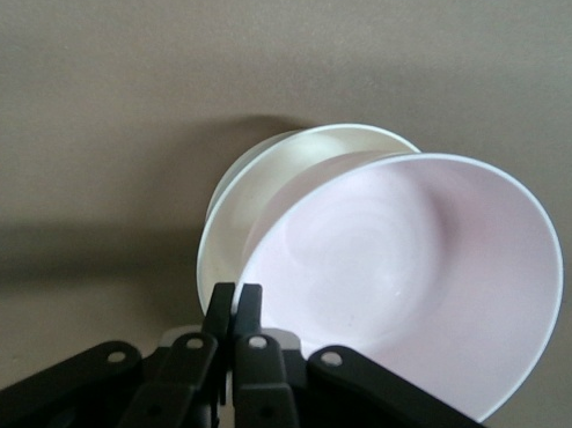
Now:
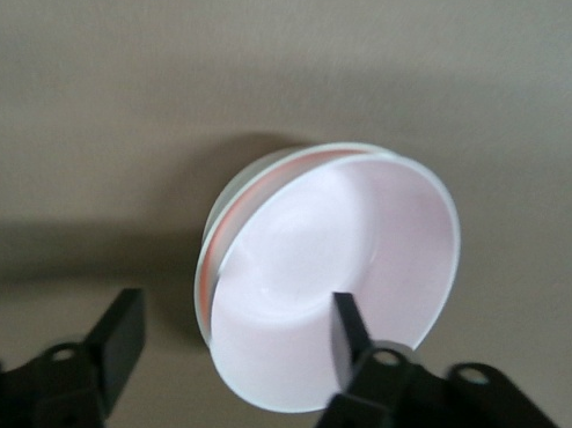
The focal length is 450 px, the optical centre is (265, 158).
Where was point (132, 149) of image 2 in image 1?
[138, 131]
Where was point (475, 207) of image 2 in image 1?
hidden
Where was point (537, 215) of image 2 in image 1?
[545, 200]
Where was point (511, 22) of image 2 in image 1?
[518, 3]
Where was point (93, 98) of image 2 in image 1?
[98, 80]
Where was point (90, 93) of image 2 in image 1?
[96, 74]
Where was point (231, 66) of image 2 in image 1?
[235, 48]
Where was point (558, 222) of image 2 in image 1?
[567, 207]
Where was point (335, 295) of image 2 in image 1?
moved
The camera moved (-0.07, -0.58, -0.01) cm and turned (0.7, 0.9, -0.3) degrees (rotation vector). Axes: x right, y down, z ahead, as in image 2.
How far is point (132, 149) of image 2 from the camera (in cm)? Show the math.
In image 1: (138, 131)
Lens distortion: small
Without the rotation = (138, 131) rotated by (-0.7, -0.9, 0.3) degrees = (131, 136)
Parallax in y = 136 - 149 = -13 px
Pixels from centre = 136 - 158 = -22 px
Depth = (focal length · move down - pixels from centre · move ahead) / parallax = (450 · (-0.58) - (-22) · (-0.01)) / (-13) = (-261 - 0.22) / (-13) = -261.22 / (-13) = 20.1 cm
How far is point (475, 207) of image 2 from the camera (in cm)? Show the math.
In image 1: hidden, so can't triangulate
Depth ≈ 26.4 cm
